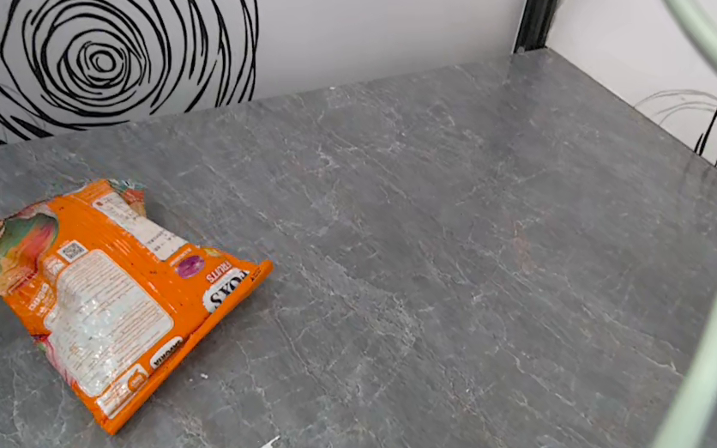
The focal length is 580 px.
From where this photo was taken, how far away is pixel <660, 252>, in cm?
47.9
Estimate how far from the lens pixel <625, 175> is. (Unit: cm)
56.1
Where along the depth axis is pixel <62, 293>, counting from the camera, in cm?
34.4
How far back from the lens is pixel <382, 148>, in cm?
54.9
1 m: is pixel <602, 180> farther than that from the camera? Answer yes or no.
No
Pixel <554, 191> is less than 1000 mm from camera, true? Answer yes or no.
Yes
